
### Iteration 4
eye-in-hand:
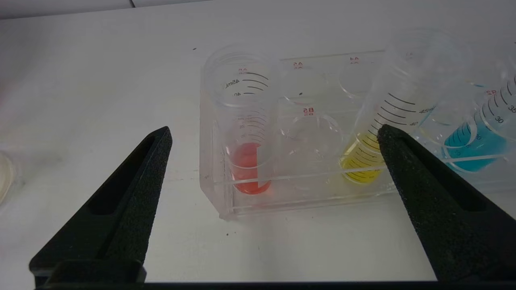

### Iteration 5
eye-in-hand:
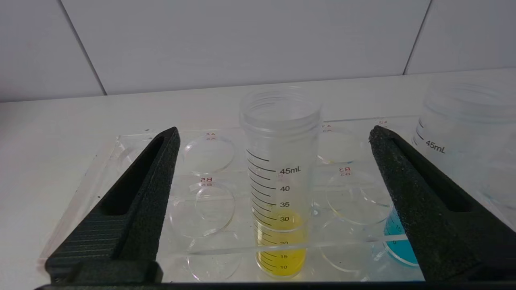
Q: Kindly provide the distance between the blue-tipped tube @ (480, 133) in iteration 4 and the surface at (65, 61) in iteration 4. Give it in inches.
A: 14.6 inches
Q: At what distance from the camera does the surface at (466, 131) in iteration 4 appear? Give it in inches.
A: 6.5 inches
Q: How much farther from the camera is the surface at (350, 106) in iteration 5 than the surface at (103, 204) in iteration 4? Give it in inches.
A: 9.1 inches
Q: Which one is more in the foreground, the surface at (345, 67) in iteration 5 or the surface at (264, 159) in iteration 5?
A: the surface at (264, 159) in iteration 5
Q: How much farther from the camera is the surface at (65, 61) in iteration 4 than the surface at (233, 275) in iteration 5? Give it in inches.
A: 4.2 inches
